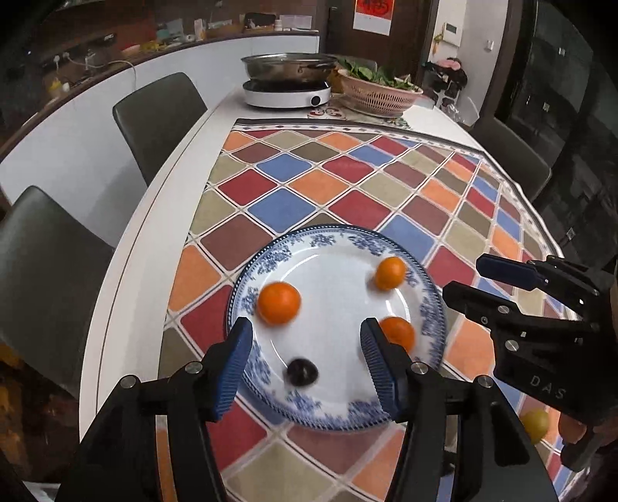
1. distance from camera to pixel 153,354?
Its depth is about 0.188 m.
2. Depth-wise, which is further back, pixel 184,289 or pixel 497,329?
Pixel 184,289, it's more distant.
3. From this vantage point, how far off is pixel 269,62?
Approximately 0.417 m.
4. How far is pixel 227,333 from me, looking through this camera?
It's roughly 0.198 m from the lens.
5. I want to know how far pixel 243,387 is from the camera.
Pixel 243,387 sits about 0.183 m away.
